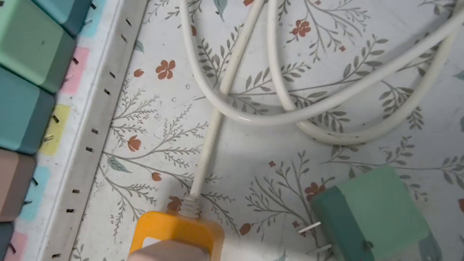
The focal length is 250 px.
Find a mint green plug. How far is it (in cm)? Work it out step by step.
Pixel: (15, 36)
Edges: (8, 69), (38, 7)
Apparent size = sqrt((38 - 8)^2 + (69 - 7)^2) = 69 px
Real size ≈ 4.0 cm
Depth = focal length * real size / apparent size = 250 * 4.0 / 69 = 14.5 cm
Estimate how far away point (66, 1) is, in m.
0.17
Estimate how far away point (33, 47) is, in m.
0.16
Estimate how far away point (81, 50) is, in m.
0.18
